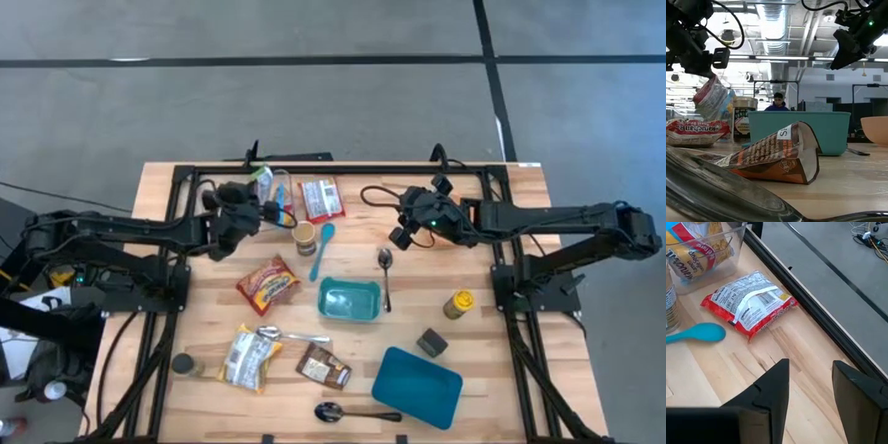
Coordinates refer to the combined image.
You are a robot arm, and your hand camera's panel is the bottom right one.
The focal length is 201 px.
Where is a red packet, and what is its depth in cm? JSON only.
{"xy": [749, 303], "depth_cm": 32.9}
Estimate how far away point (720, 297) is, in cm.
33.9
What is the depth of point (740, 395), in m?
0.066
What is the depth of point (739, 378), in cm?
30.2
